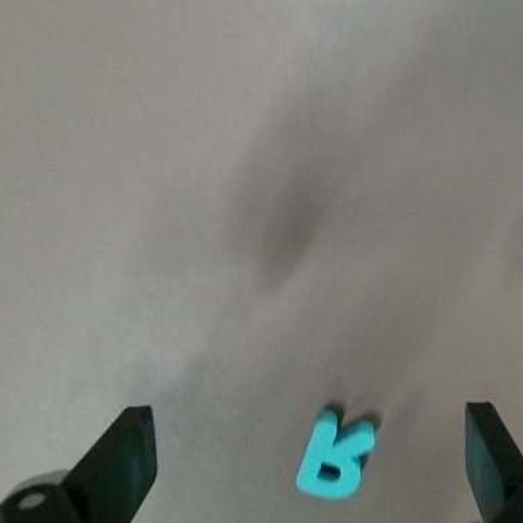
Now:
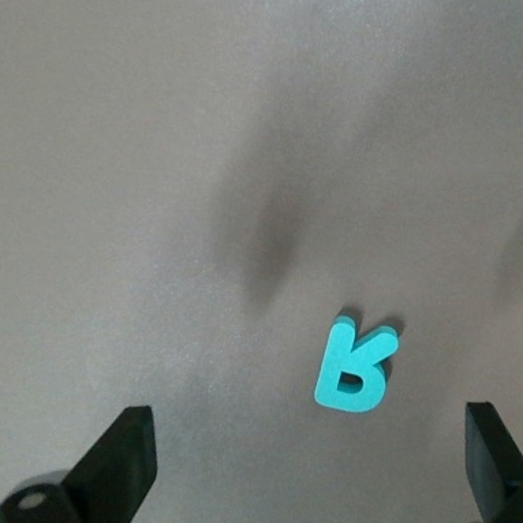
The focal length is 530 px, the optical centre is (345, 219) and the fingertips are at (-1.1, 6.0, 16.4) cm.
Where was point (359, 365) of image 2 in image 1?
[338, 458]
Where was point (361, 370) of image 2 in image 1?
[339, 463]
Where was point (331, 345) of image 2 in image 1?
[315, 437]
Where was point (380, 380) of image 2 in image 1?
[356, 472]
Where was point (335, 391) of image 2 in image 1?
[315, 479]
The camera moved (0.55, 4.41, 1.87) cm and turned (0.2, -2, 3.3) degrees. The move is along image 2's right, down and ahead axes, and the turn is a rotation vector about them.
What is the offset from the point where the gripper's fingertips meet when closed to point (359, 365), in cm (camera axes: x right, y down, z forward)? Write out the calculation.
Match in image 1: (338, 458)
Lens distortion: small
With the camera's turn undone = (338, 458) rotated by (-0.2, 2, -3.3) degrees = (370, 460)
Parallax in y = 460 − 365 = 95 px
Pixels from centre = 460 − 219 = 241 px
Depth = (focal length × move down − pixels from centre × move ahead) ÷ parallax = (530 × 4.41 − 241 × 1.87) ÷ 95 = (2337.3 − 450.67) ÷ 95 = 1886.63 ÷ 95 = 19.9 cm
Right of the camera = (x − centre x) × depth ÷ focal length = (359 − 345) × 19.9 ÷ 530 = 0.5 cm
Down from the camera = (y − centre y) × depth ÷ focal length = (365 − 219) × 19.9 ÷ 530 = 5.5 cm
From the fingertips = (right, down, depth) − fingertips = (0.5, 5.5, 19.9) − (-1.1, 6.0, 16.4) = (1.6, -0.5, 3.5) cm
Between the fingers? no
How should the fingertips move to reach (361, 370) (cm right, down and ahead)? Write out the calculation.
Match in image 1: (339, 463)
Lens distortion: small
With the camera's turn undone = (339, 463) rotated by (-0.2, 2, -3.3) degrees = (372, 465)
Parallax in y = 465 − 370 = 95 px
Pixels from centre = 465 − 219 = 246 px
Depth = (focal length × move down − pixels from centre × move ahead) ÷ parallax = (530 × 4.41 − 246 × 1.87) ÷ 95 = (2337.3 − 460.02) ÷ 95 = 1877.28 ÷ 95 = 19.8 cm
Right of the camera = (x − centre x) × depth ÷ focal length = (361 − 345) × 19.8 ÷ 530 = 0.6 cm
Down from the camera = (y − centre y) × depth ÷ focal length = (370 − 219) × 19.8 ÷ 530 = 5.6 cm
From the fingertips = (right, down, depth) − fingertips = (0.6, 5.6, 19.8) − (-1.1, 6.0, 16.4) = (1.7, -0.4, 3.4) cm
Between the fingers? no
